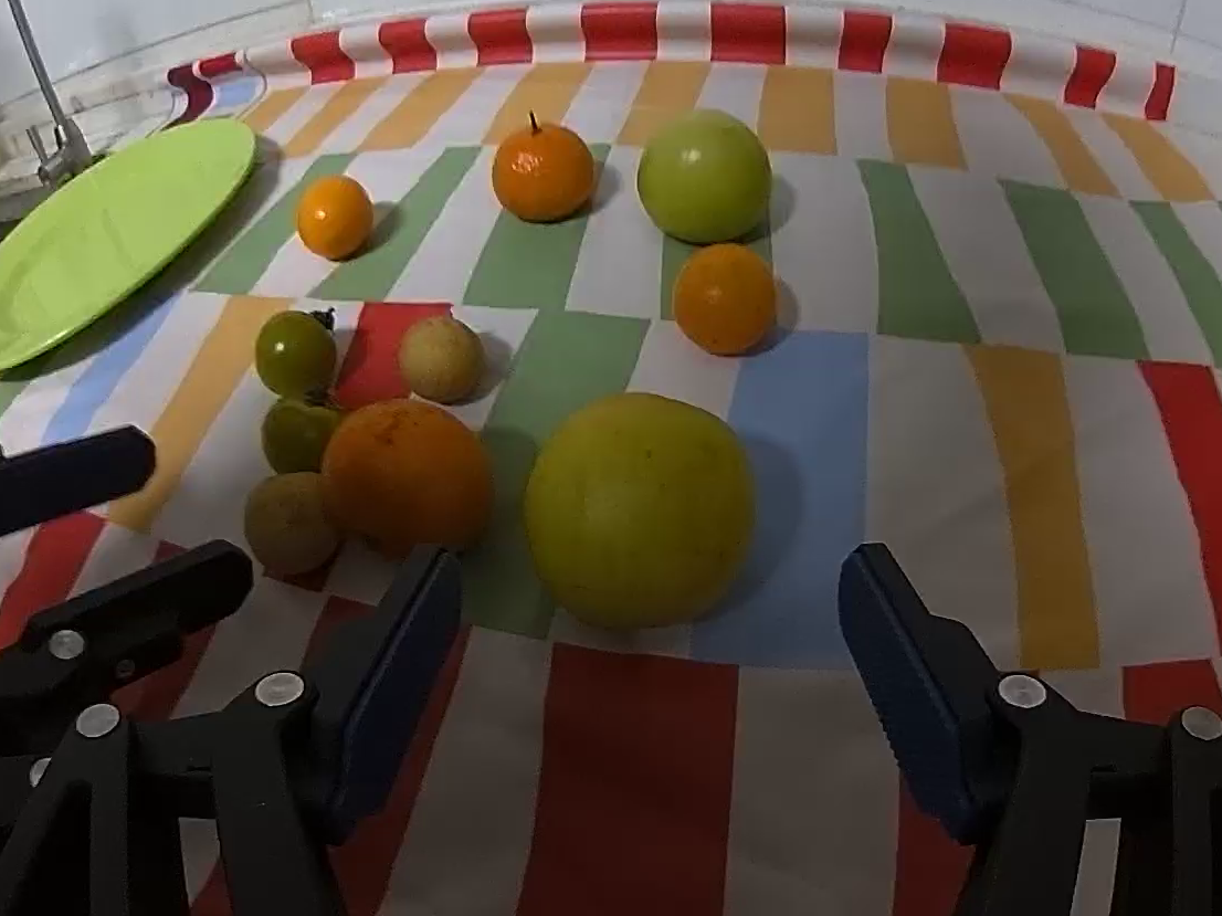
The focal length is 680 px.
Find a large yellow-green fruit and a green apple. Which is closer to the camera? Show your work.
Large yellow-green fruit: pixel (636, 497), depth: about 12.4 cm
Green apple: pixel (704, 168), depth: about 22.4 cm
Comparison: 12.4 < 22.4
Answer: large yellow-green fruit
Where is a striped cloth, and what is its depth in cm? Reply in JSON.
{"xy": [1060, 368], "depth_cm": 19.6}
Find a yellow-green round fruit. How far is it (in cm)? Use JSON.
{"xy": [293, 537], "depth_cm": 14.7}
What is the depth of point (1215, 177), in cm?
26.9
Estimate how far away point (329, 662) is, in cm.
7.7
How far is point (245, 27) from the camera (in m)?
0.398
